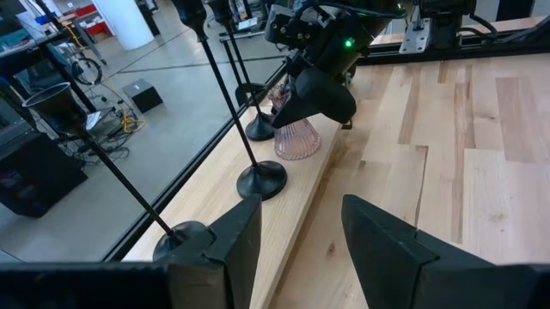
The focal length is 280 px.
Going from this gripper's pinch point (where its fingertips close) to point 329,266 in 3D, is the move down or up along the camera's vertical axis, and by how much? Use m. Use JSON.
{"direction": "down", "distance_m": 0.102}

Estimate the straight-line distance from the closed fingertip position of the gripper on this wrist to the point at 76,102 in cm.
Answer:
20.1

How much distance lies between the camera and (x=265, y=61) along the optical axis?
127.94 inches

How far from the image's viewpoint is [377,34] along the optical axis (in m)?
0.30

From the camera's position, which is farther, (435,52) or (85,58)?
(85,58)

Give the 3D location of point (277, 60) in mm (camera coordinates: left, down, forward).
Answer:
(4, -1094, 3146)

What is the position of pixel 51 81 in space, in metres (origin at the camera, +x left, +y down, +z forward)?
(2.526, -0.843, 3.082)

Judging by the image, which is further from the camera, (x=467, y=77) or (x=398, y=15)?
(x=467, y=77)

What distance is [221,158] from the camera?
17.44 inches

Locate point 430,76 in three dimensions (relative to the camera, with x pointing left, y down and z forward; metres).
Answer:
(-0.297, -0.156, 0.536)

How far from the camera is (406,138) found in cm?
42.6

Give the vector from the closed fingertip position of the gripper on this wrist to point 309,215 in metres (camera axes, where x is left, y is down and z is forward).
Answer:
(-0.032, 0.057, 0.258)

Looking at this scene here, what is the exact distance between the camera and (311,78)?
27.0 centimetres

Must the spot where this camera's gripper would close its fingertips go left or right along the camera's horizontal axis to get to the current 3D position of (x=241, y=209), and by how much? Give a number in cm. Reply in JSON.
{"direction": "left", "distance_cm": 2.2}

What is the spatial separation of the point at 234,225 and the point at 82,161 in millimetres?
3066

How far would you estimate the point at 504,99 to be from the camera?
16.86 inches

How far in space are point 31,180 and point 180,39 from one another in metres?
3.70

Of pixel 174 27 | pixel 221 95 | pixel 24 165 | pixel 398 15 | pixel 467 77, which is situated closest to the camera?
pixel 398 15

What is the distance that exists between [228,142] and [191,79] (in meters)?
3.33

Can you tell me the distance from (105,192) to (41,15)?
221.3cm

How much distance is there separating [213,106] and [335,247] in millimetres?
2623

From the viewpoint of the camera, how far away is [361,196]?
367 millimetres

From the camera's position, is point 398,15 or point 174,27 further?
point 174,27

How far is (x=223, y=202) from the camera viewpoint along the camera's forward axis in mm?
362

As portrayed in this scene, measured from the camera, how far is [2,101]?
2.33 metres

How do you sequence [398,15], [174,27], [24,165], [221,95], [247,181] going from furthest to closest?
[174,27], [221,95], [24,165], [247,181], [398,15]

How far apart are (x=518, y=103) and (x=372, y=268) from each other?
1.598ft
